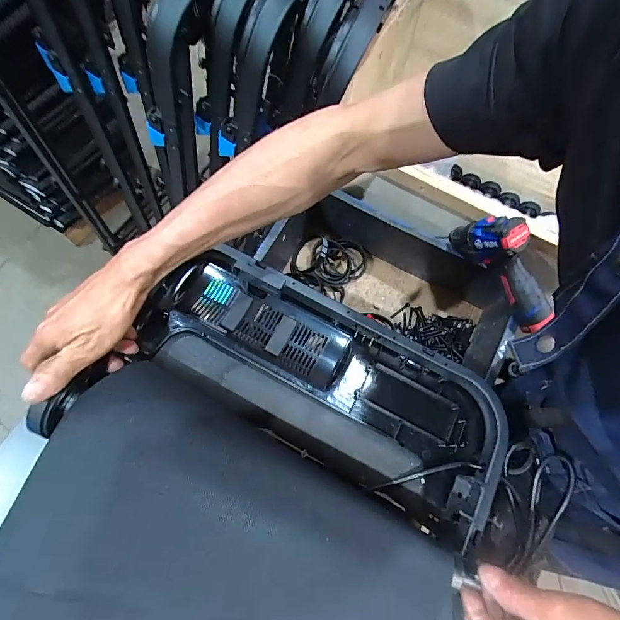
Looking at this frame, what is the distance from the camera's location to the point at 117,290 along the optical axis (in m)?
0.328

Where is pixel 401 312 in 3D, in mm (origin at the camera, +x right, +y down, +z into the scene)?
(204, 6, 826)

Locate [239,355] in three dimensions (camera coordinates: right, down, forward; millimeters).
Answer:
(-92, 58, 481)

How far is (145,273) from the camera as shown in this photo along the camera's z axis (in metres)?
0.331

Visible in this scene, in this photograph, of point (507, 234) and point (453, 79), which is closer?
point (453, 79)

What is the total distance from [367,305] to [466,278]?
0.229 metres

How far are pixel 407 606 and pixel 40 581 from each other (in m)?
0.341

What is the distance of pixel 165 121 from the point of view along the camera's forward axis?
62.8cm

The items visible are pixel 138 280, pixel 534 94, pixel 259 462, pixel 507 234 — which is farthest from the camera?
pixel 507 234

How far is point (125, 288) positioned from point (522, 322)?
1.987ft

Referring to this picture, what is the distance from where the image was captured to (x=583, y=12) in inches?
8.01

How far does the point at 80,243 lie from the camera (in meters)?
1.472

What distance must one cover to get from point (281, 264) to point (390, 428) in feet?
1.683

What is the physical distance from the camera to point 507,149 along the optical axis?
0.915 ft

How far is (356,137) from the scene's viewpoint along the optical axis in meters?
0.314

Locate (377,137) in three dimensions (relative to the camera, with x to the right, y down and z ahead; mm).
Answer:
(56, -143, 308)

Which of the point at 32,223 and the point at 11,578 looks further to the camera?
the point at 32,223

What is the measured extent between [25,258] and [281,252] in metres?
1.250

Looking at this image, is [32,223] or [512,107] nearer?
[512,107]

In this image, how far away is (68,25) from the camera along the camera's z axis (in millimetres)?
585

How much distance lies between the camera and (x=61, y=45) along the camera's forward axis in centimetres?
61.9

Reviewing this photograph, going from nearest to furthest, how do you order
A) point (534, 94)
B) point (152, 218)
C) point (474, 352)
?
point (534, 94) → point (474, 352) → point (152, 218)

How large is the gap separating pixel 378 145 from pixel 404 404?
342 mm
